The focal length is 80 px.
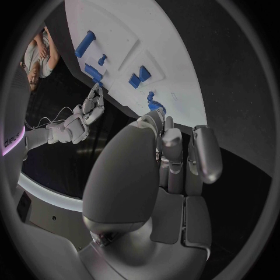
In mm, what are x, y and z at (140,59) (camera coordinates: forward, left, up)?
(106, 0, 109)

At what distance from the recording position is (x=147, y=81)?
0.15m

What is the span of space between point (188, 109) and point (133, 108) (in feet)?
0.96

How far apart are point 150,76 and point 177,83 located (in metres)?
0.05

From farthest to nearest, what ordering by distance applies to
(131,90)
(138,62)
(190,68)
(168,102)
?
(131,90)
(168,102)
(138,62)
(190,68)

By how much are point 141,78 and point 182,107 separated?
114mm

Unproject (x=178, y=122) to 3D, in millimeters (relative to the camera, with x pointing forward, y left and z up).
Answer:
(248, -129, 49)

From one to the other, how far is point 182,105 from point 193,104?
1.08 inches

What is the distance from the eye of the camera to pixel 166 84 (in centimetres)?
13.8

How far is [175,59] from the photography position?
0.08 metres

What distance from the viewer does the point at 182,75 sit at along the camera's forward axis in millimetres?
100

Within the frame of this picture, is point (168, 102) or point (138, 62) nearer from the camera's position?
point (138, 62)

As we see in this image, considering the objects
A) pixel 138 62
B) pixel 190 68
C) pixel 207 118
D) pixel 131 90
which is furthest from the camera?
pixel 131 90

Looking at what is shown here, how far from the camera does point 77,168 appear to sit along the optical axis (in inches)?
34.75

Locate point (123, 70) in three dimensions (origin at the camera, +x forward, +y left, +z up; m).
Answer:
(0.164, 0.044, 0.141)

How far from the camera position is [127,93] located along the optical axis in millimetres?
270

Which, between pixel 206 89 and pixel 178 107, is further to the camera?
pixel 178 107

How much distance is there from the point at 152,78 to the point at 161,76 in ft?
0.07

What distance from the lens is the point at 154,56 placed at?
3.83 inches

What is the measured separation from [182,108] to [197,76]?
87mm

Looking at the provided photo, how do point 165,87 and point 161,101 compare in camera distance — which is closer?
point 165,87

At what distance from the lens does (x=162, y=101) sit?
203 mm

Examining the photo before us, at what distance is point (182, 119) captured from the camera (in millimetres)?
214
